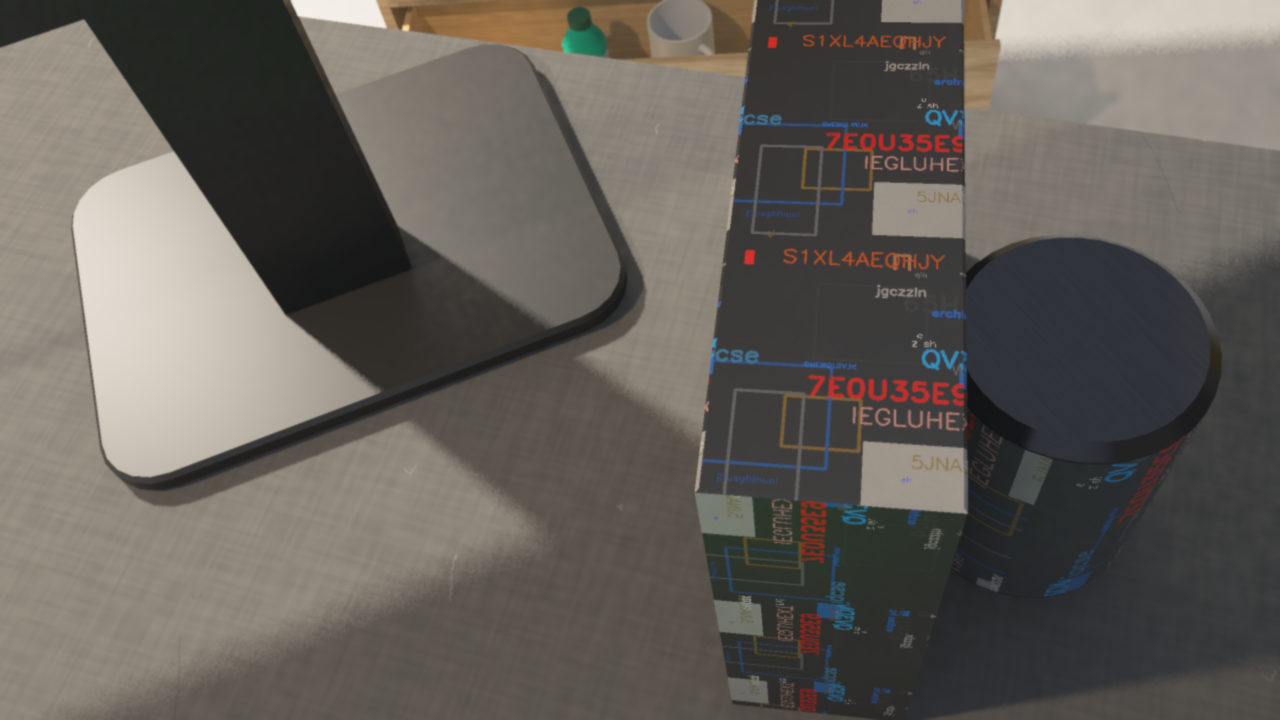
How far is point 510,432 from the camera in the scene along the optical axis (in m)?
0.449

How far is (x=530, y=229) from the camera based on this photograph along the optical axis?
19.17 inches

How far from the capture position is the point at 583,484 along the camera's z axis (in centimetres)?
43.4

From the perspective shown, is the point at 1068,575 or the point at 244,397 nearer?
the point at 1068,575

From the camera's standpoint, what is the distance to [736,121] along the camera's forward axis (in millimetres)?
518

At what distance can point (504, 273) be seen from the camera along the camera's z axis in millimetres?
477

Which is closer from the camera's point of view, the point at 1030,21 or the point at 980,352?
the point at 980,352

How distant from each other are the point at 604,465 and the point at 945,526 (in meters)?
0.210

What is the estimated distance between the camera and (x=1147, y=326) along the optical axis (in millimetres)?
317

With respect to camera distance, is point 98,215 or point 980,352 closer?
point 980,352

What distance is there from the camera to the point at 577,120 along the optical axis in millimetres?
529

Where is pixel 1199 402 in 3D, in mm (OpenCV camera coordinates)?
(146, 11, 305)

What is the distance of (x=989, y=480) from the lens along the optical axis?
0.332 m

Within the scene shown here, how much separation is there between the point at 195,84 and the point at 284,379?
130 millimetres

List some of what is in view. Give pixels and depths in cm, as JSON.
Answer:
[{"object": "can", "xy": [1074, 405], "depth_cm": 30.7}]

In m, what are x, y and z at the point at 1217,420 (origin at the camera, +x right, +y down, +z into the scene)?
(0.207, 0.022, 0.418)

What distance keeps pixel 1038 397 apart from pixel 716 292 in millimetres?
183

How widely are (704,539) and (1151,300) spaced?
149mm
